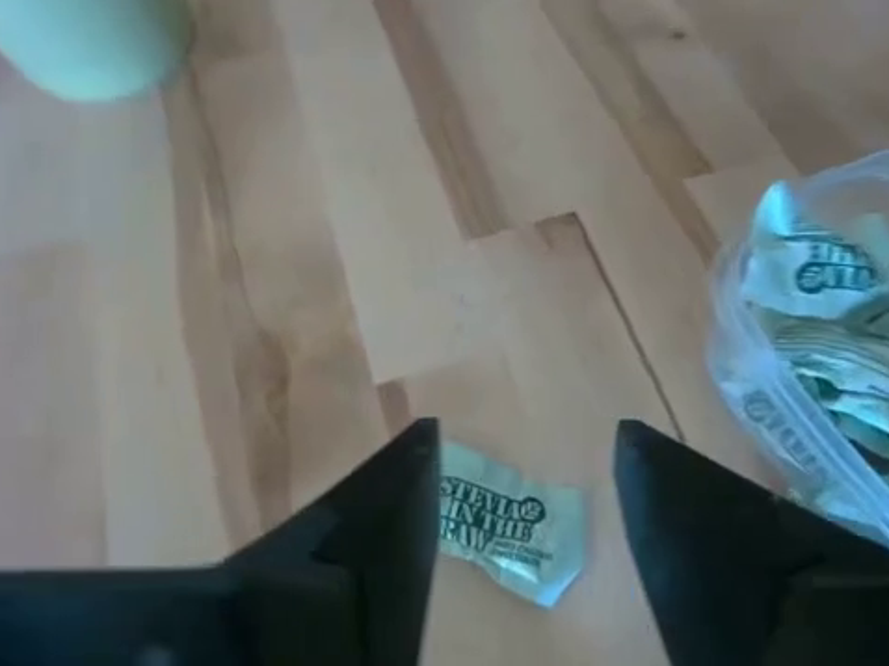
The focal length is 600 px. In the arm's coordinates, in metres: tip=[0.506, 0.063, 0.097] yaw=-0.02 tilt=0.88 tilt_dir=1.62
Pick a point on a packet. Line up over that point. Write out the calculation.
Packet: at (510, 519)
Going straight down, the gripper lands at: (534, 537)
Offset right in the image ~ -0.007 m
Offset up in the image ~ 0.005 m
Image right, in the arm's axes = (cos(yaw), sin(yaw)) = (cos(-0.02), sin(-0.02)) = (1.000, -0.020)
Image up, in the arm's axes = (-sin(yaw), cos(yaw)) = (0.020, 1.000)
Move = offset right * image right + offset up * image up = -0.007 * (1.000, -0.020) + 0.005 * (0.020, 1.000) = (-0.007, 0.005) m
New position = tip + move = (0.506, 0.063) + (-0.007, 0.005) = (0.499, 0.068) m
Distance to move = sqrt((-0.007)**2 + 0.005**2) = 0.009 m
Lined up before moving (within 0.02 m)? 0.009 < 0.02, so yes
